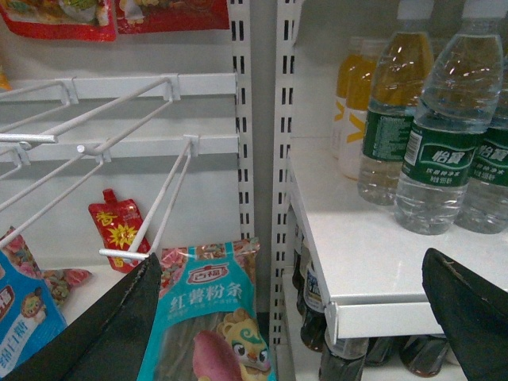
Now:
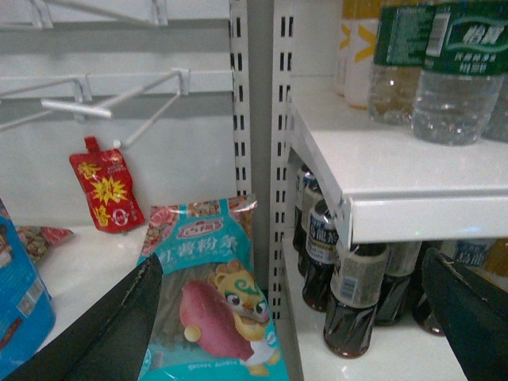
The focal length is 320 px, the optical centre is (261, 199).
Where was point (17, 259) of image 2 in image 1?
[50, 315]
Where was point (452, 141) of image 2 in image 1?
[426, 230]
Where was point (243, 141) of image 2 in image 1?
[247, 191]
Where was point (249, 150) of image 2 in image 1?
[252, 198]
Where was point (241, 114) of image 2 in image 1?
[245, 168]
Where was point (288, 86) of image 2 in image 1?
[288, 145]
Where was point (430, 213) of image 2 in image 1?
[401, 314]
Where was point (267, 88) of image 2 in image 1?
[269, 145]
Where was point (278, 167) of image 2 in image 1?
[279, 213]
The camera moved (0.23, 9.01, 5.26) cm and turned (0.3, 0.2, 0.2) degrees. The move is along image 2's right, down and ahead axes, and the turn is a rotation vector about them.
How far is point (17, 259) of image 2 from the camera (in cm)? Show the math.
In image 1: (50, 315)
Lens distortion: small
Without the rotation = (50, 315) rotated by (-0.3, -0.2, -0.2) degrees = (48, 318)
Shift in y = 318 - 259 = 59 px
Pixels from centre = 318 - 199 = 119 px
Depth = (focal length × move down - pixels from centre × move ahead) / shift = (320 × 9.01 - 119 × 5.26) / 59 = (2883.2 - 625.94) / 59 = 2257.26 / 59 = 38.3 cm
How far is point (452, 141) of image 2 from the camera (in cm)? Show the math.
In image 1: (426, 230)
Lens distortion: small
Without the rotation = (426, 230) rotated by (-0.3, -0.2, -0.2) degrees = (425, 231)
Shift in y = 231 - 141 = 90 px
Pixels from centre = 231 - 199 = 32 px
Depth = (focal length × move down - pixels from centre × move ahead) / shift = (320 × 9.01 - 32 × 5.26) / 90 = (2883.2 - 168.32) / 90 = 2714.88 / 90 = 30.2 cm
